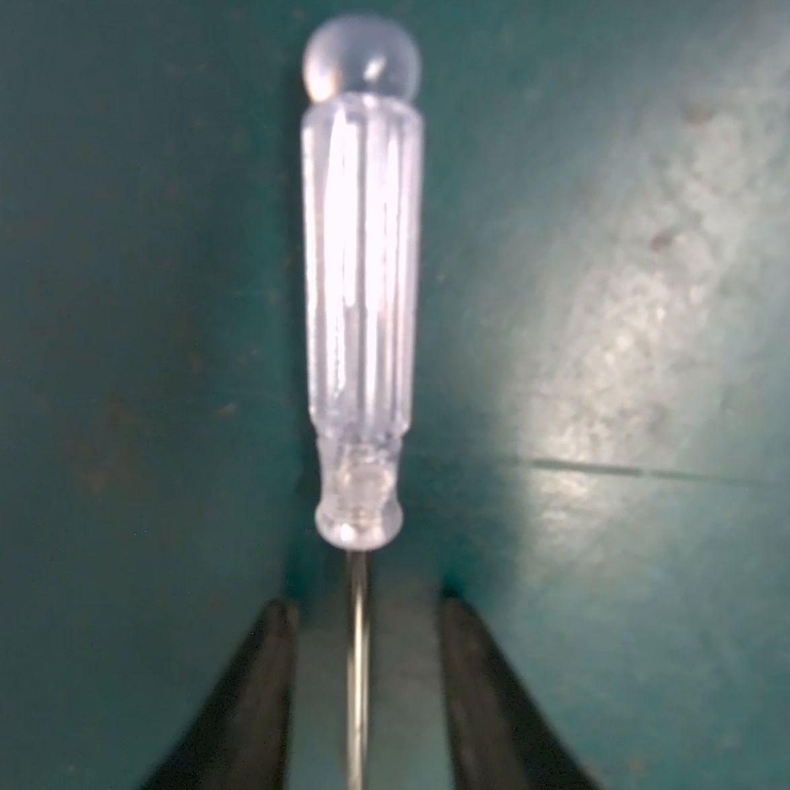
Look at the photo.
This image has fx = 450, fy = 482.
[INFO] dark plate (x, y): not visible
